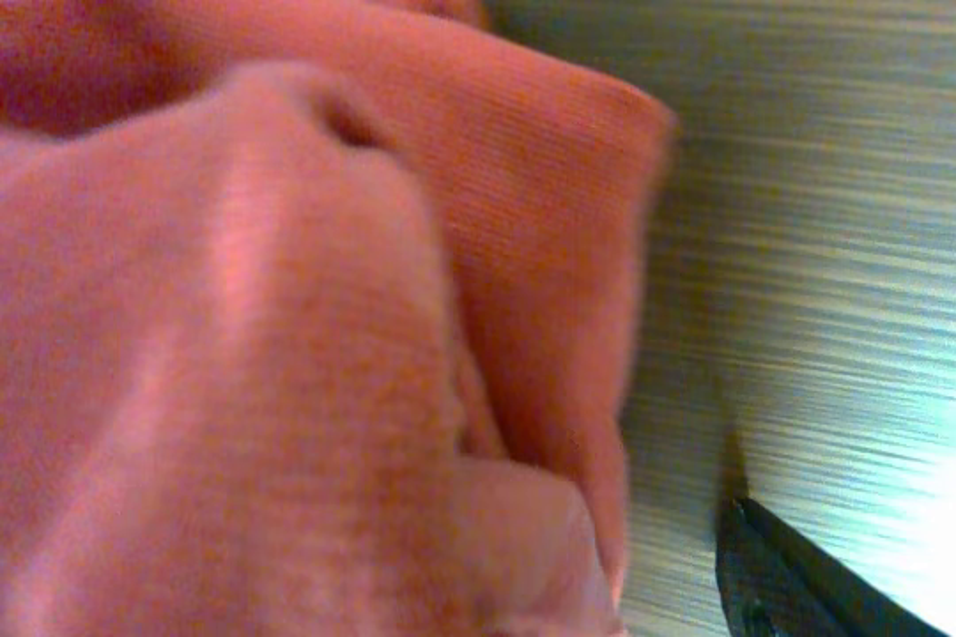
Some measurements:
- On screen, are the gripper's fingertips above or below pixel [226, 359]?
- The gripper's fingertips appear below pixel [226, 359] in the camera image.
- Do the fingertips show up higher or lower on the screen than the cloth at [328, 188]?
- The fingertips are lower in the photo.
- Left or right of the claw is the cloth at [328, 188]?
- Left, as far as I can tell.
